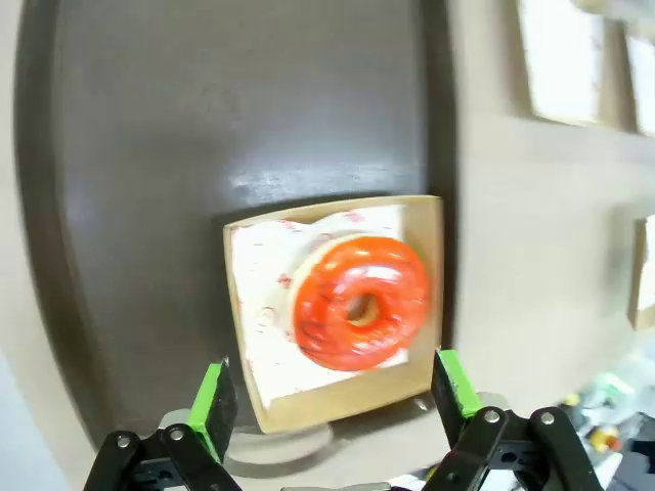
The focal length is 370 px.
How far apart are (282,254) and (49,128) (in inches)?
6.84

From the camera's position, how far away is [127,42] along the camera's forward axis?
7.29 inches

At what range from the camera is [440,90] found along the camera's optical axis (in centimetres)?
23.1

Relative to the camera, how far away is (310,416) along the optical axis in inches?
9.86

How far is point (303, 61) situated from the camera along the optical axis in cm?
21.7

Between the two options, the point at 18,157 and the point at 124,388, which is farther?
the point at 124,388

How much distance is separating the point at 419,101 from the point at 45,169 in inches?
10.07

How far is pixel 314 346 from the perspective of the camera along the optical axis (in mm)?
228

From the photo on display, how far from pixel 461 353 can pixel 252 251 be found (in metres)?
0.216

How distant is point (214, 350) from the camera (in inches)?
9.65

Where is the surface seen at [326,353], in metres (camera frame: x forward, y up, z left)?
(0.231, -0.066, 0.000)

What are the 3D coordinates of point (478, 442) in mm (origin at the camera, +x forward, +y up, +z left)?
(87, -53, -42)

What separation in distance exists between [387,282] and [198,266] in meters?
0.121

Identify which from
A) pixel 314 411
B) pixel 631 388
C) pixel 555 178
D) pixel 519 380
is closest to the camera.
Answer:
pixel 314 411

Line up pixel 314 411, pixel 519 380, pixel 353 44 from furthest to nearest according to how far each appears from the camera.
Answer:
pixel 519 380 → pixel 314 411 → pixel 353 44

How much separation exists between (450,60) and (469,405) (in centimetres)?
21.4

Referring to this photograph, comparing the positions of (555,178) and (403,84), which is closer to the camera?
(403,84)

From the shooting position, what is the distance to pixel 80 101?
185mm

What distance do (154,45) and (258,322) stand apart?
18.7cm

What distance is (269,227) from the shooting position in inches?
8.23

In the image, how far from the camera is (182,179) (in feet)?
0.706

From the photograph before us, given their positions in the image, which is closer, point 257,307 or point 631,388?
point 257,307

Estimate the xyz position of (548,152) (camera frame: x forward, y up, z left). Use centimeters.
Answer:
(28.9, 8.9, -20.2)
